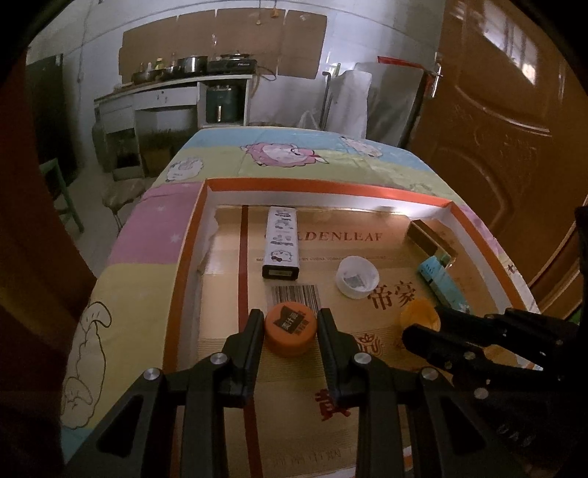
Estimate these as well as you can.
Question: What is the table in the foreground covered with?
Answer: It is covered with a pastel cloth that has cartoon animal drawings on it.

Question: How far is the orange lid near (291, 328) from where the picture was taken? Give it in centimetres. Round it.
Answer: 12cm

Question: how far between point (356, 160) and the orange lid near (291, 328)
Give it in centimetres. Round it.
Answer: 33cm

Question: Quick one: how much further out is point (452, 103) than point (378, 290)? Give it in centimetres. Round it.
Answer: 40cm

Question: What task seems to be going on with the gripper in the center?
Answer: Picking up an orange cap

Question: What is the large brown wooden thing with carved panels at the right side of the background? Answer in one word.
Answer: Door

Question: Find the depth of point (250, 256). Give it in centimetres. Round it.
Answer: 17cm

